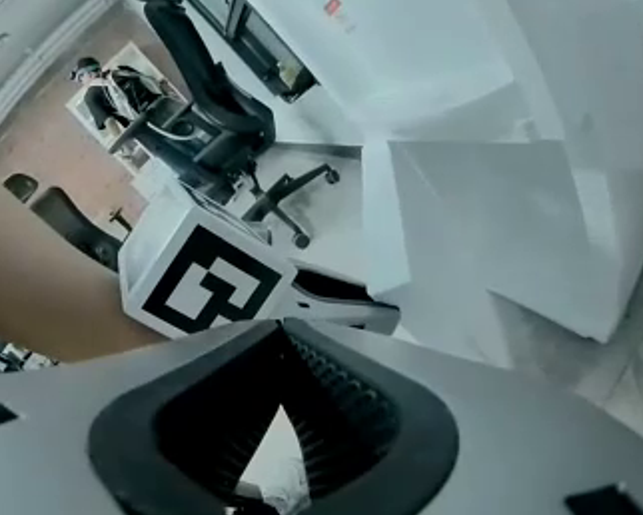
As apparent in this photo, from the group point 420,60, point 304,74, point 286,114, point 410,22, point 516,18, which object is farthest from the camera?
point 286,114

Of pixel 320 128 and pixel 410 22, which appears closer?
pixel 410 22

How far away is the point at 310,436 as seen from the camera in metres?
0.109

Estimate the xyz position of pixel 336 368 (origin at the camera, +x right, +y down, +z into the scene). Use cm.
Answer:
(0.4, 3.1, 8.7)

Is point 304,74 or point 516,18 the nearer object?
point 516,18

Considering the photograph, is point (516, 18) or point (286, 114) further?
point (286, 114)

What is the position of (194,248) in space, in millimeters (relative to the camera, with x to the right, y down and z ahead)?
(-59, -2, 136)

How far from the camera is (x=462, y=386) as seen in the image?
75 mm

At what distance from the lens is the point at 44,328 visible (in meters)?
0.137

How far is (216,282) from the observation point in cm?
14.5

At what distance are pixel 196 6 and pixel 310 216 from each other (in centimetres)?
201.7

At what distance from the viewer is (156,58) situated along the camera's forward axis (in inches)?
95.32

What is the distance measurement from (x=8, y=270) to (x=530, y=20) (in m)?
0.342

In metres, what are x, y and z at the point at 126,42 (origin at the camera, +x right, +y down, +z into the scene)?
(-2.074, -2.181, 2.250)

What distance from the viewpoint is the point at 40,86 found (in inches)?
82.28

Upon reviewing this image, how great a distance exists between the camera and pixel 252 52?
197.8 centimetres

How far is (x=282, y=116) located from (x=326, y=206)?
2.711 feet

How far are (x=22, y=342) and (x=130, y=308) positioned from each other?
0.286ft

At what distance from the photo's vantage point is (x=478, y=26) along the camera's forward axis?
17.0 centimetres

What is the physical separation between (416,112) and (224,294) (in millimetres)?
226

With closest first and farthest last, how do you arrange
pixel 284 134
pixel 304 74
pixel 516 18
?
1. pixel 516 18
2. pixel 304 74
3. pixel 284 134

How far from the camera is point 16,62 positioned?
5.864 feet

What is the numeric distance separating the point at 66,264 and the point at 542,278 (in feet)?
1.616
